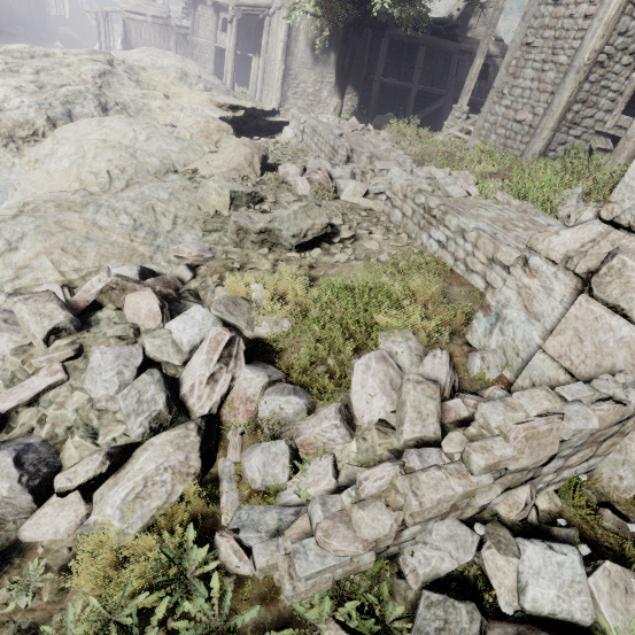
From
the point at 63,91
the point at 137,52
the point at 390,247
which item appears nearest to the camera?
the point at 390,247

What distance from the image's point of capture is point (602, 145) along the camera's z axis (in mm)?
9941

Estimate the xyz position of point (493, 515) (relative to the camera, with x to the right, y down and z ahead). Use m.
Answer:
(0.97, 1.09, 1.97)

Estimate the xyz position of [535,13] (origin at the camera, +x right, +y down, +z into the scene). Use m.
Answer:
(6.28, -8.72, 10.48)

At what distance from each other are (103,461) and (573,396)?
2766mm

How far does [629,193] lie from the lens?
243 centimetres

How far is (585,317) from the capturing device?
224 centimetres

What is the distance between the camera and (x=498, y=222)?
5.08m

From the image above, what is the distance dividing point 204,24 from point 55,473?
39541mm

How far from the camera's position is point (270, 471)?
2279mm

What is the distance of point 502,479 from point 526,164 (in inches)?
389

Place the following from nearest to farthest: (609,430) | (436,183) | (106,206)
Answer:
1. (609,430)
2. (106,206)
3. (436,183)

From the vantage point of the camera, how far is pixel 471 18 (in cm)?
2607

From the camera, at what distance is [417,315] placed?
3283 millimetres

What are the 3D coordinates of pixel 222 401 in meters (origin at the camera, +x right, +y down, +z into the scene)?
(-0.71, 0.63, 2.76)

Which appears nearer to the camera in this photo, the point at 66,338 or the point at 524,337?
the point at 524,337

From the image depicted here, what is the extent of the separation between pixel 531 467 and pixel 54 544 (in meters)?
2.84

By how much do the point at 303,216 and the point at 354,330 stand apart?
194 cm

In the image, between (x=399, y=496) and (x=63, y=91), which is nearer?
(x=399, y=496)

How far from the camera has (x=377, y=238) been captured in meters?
5.09

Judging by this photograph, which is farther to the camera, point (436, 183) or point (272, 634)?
point (436, 183)

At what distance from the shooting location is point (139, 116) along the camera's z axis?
11504 millimetres

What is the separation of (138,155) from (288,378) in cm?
652
